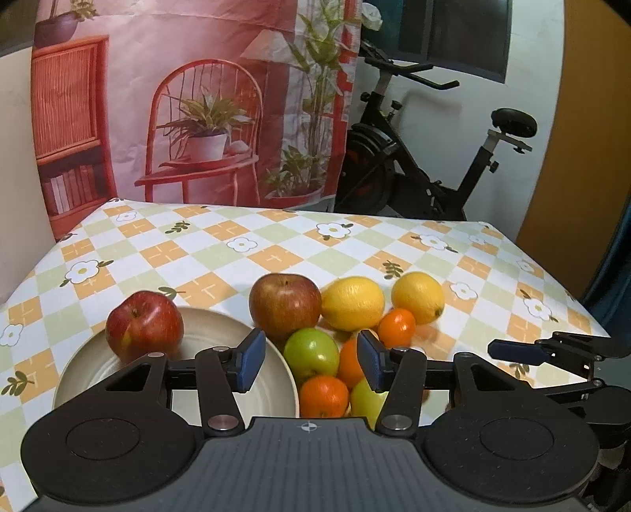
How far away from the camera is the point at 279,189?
117.7 cm

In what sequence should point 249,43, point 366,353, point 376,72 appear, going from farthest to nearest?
1. point 376,72
2. point 249,43
3. point 366,353

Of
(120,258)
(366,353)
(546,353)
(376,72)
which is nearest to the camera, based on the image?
(366,353)

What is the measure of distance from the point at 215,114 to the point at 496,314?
90.5 centimetres

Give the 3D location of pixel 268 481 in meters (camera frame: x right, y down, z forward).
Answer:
(-0.007, 0.039, 0.043)

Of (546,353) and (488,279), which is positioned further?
(488,279)

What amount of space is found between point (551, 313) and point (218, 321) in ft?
1.56

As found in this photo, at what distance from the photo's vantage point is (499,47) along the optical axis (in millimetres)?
964

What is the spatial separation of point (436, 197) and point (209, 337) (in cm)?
121.5

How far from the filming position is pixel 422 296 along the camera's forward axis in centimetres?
28.6

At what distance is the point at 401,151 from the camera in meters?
1.27

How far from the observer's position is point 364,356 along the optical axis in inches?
4.98

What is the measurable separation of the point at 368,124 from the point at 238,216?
111.5 centimetres

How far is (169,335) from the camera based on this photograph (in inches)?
8.25

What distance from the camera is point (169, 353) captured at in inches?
8.33

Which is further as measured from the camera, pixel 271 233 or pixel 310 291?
pixel 271 233

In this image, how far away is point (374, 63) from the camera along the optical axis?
1.00 metres

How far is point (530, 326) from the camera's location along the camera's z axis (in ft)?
1.04

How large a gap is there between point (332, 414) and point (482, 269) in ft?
1.25

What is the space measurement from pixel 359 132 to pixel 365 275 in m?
1.19

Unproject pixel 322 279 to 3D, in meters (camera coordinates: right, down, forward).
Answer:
(0.017, 0.017, 0.370)

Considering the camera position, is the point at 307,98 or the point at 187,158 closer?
the point at 187,158

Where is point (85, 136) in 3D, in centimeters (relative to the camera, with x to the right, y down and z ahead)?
(-56.9, -32.9, 53.7)
